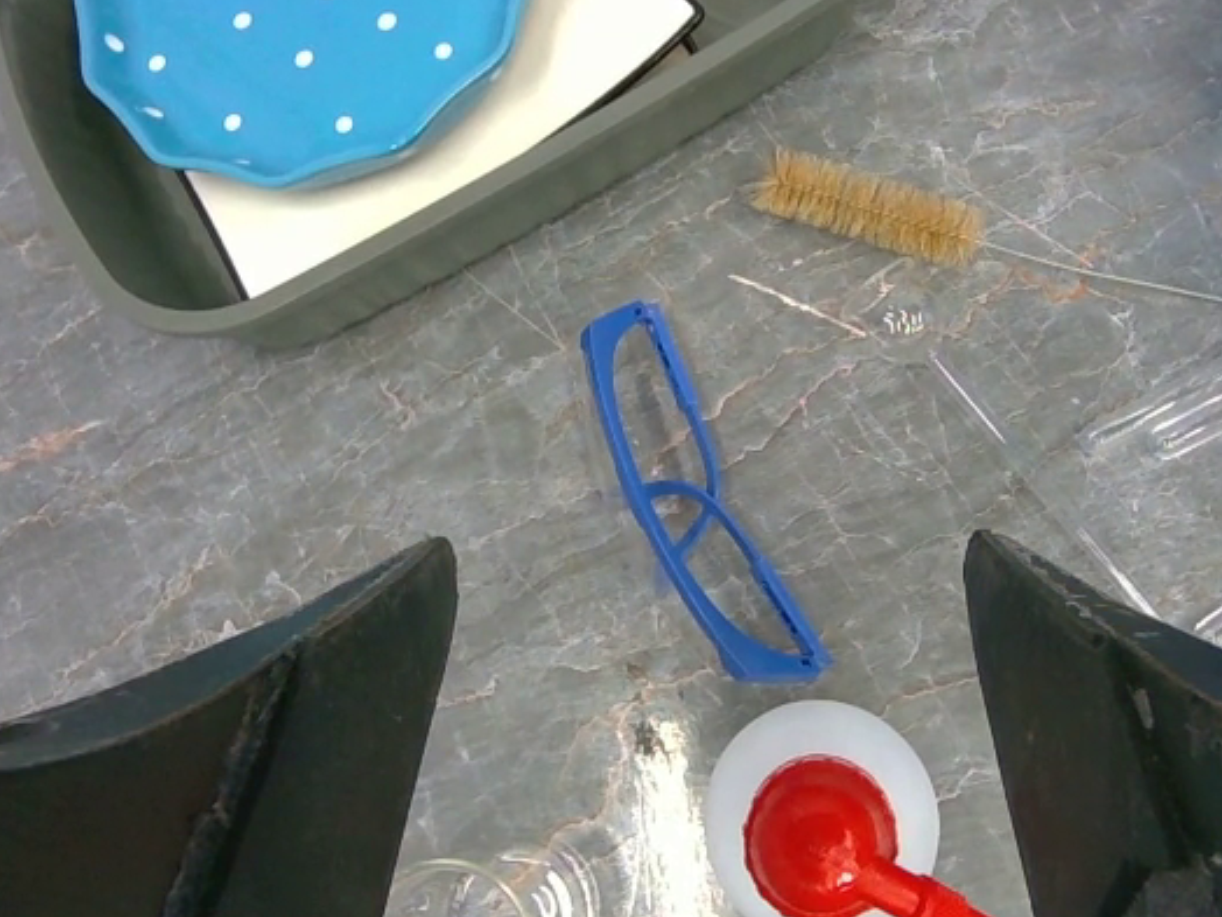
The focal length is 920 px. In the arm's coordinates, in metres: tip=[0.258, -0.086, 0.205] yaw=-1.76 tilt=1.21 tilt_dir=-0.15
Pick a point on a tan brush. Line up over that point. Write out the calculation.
Tan brush: at (917, 222)
Going straight down, the gripper lands at: (762, 657)
Offset right in the image ≈ 0.063 m
Offset up in the image ≈ 0.168 m
Image right, in the arm's axes = (cos(yaw), sin(yaw)) = (cos(-1.76), sin(-1.76)) = (-0.188, -0.982)
Image up, in the arm's axes = (-sin(yaw), cos(yaw)) = (0.982, -0.188)
Move = offset right × image right + offset up × image up = 0.063 × (-0.188, -0.982) + 0.168 × (0.982, -0.188) = (0.153, -0.093) m
Target = tip + move = (0.258, -0.086) + (0.153, -0.093) = (0.411, -0.179) m
Distance to move = √(0.153² + (-0.093)²) = 0.179 m
Lined up before the move (within 0.02 m)? 0.179 ≥ 0.02, so no
